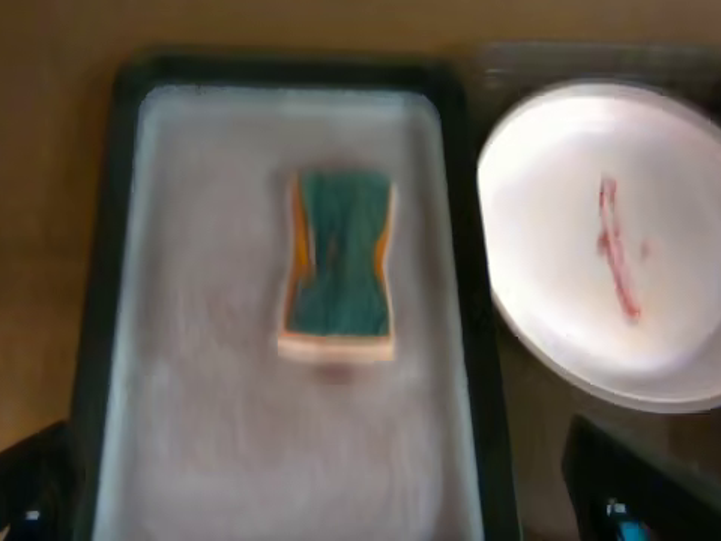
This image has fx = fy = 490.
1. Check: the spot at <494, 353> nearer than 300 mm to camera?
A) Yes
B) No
A)
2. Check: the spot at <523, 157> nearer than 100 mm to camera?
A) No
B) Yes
A)
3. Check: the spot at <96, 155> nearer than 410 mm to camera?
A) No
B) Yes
B)
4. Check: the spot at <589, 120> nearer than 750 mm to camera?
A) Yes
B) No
A)
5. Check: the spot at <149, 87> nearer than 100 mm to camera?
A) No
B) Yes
A)
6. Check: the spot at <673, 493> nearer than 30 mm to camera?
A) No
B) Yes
A)
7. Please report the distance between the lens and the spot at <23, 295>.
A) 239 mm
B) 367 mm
A)
